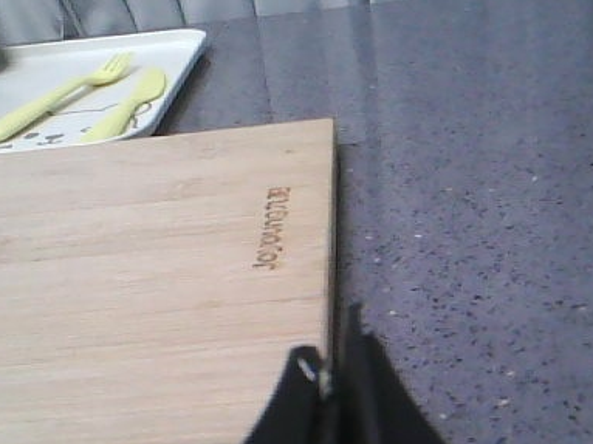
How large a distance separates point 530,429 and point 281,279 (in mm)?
99

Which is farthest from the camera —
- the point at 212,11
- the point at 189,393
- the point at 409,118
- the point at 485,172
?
the point at 212,11

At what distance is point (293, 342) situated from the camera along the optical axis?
0.241 metres

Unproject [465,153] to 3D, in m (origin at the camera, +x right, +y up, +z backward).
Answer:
(0.087, 0.035, -0.389)

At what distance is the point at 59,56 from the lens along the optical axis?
67.6cm

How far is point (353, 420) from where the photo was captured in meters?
0.090

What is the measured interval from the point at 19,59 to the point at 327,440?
26.38 inches

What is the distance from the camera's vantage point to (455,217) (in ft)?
1.087

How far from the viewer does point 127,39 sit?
668mm

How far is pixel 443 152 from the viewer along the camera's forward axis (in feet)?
1.294

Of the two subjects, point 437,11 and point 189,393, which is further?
point 437,11

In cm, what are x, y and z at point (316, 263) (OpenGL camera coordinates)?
(0.7, -1.5, -28.0)

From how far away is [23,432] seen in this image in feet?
0.735

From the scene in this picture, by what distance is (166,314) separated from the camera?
0.869ft

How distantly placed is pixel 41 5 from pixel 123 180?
437mm

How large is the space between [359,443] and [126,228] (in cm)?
25.8

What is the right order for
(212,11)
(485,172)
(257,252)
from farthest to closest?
(212,11)
(485,172)
(257,252)

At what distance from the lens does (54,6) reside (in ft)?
2.432

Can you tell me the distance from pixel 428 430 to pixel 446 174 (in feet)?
0.967

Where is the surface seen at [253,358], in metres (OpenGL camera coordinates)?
(-0.013, -0.042, -0.237)

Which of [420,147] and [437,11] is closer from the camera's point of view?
[420,147]

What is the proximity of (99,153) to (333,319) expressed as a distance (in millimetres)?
200

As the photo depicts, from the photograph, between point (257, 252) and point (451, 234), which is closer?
point (257, 252)
